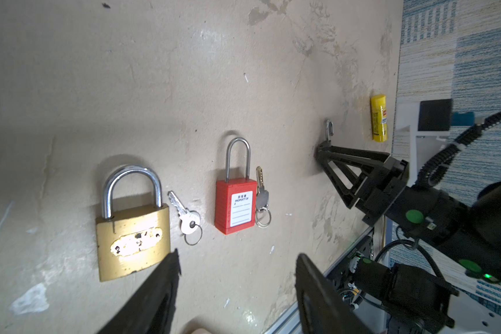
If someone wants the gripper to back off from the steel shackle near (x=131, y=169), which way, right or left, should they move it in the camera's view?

right

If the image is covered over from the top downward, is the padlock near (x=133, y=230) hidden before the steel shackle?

no

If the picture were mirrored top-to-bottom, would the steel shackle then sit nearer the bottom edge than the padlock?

yes

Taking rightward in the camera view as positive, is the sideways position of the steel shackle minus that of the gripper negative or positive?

negative

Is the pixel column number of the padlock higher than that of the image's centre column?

no

